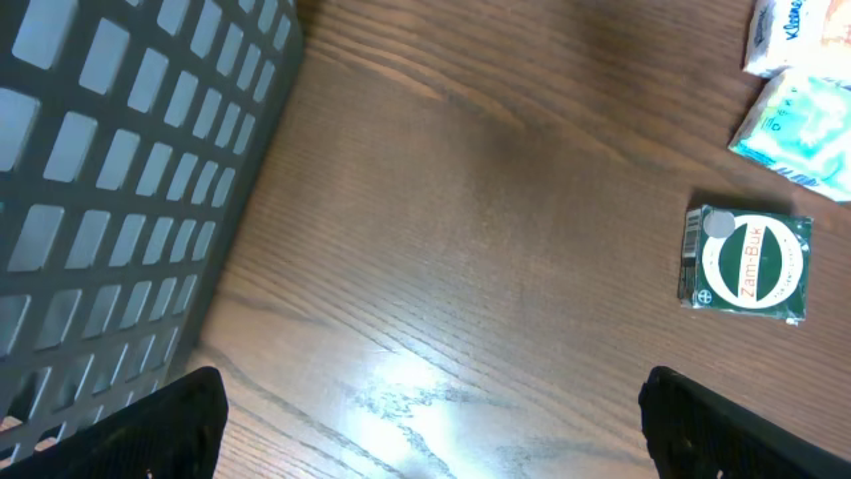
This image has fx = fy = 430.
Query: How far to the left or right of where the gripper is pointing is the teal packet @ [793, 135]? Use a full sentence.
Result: The lateral shift required before the jaws line up with the teal packet @ [793, 135] is 21.7cm right.
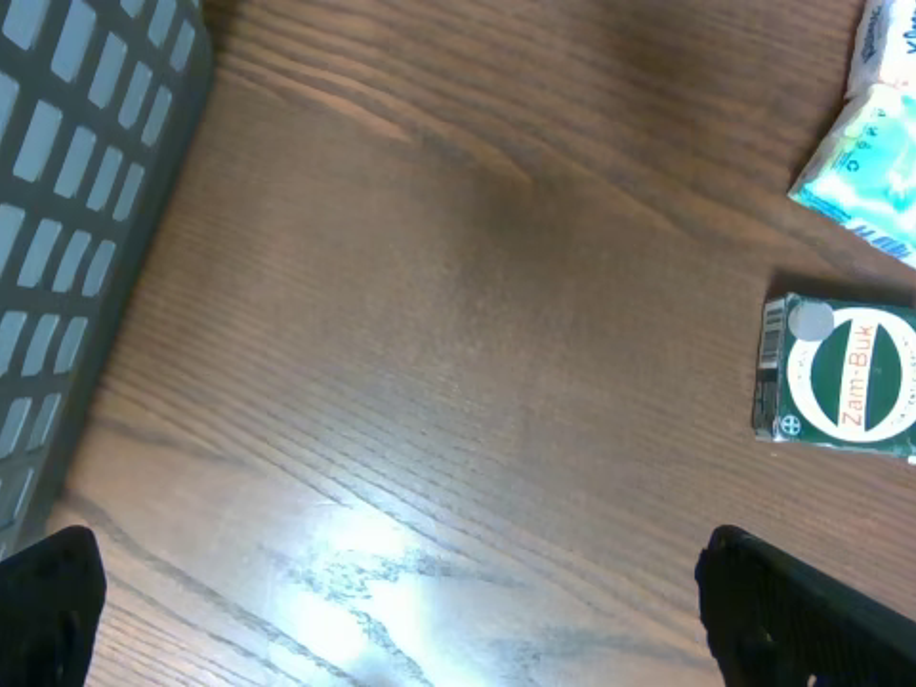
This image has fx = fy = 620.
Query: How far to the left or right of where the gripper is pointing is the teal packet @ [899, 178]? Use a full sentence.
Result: The lateral shift required before the jaws line up with the teal packet @ [899, 178] is 21.1cm right.
